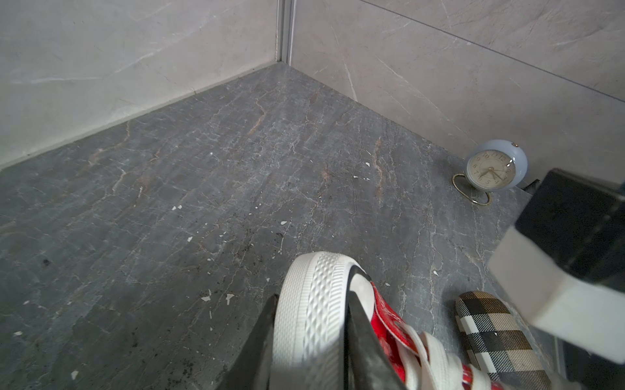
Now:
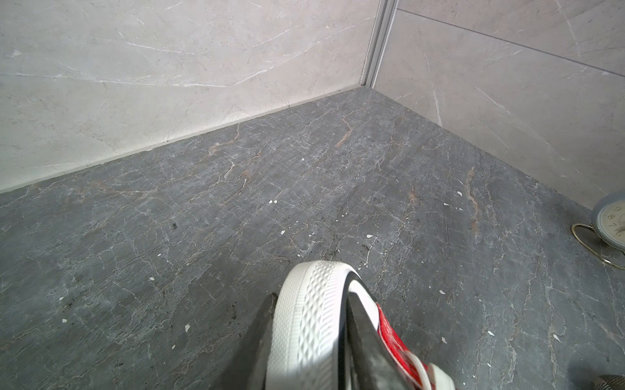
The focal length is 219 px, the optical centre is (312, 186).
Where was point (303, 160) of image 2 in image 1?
[211, 154]
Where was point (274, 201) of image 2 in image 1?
[179, 206]
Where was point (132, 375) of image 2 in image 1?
out of view
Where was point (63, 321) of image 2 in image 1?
out of view
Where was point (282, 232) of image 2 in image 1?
[189, 239]
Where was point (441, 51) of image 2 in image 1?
[345, 23]
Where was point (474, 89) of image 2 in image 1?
[377, 61]
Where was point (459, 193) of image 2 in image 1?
[367, 164]
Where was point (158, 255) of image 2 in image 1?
[25, 303]
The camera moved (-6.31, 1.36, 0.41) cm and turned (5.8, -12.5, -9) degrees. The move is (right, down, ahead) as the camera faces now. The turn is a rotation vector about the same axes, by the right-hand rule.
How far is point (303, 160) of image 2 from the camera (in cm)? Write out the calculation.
Match in image 1: (211, 154)
Lens distortion: small
Corrected for the turn = (211, 154) rotated by (-5.8, 12.5, 9) degrees = (269, 167)
Parallax in x = 269 - 303 = -34 px
Pixels from centre = 269 - 312 = -43 px
Depth = (focal length * move right - pixels from centre * move ahead) / parallax = (219 * (-6.31) - (-43) * 0.41) / (-34) = (-1381.89 - (-17.63)) / (-34) = -1364.26 / (-34) = 40.1 cm
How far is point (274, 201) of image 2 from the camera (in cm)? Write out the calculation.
Match in image 1: (179, 206)
Lens distortion: small
Corrected for the turn = (179, 206) rotated by (-5.8, 12.5, 9) degrees = (234, 210)
Parallax in x = 234 - 274 = -40 px
Pixels from centre = 234 - 312 = -78 px
Depth = (focal length * move right - pixels from centre * move ahead) / parallax = (219 * (-6.31) - (-78) * 0.41) / (-40) = (-1381.89 - (-31.98)) / (-40) = -1349.91 / (-40) = 33.7 cm
